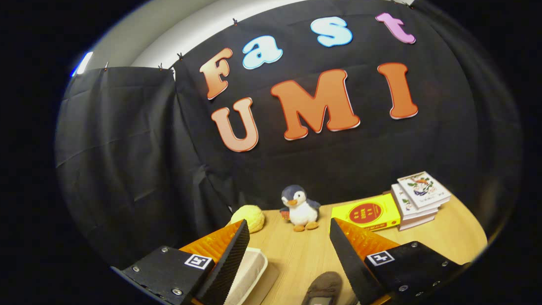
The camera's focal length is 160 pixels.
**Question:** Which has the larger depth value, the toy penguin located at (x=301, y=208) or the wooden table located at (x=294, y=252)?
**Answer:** the toy penguin

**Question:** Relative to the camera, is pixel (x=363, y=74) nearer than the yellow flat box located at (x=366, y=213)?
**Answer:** no

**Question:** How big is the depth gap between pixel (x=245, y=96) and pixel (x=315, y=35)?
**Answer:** 255 mm

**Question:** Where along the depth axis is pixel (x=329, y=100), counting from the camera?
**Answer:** 644 mm

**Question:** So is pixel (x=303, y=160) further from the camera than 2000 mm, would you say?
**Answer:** no

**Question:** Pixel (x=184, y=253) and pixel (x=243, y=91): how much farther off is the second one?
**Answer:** 748 mm

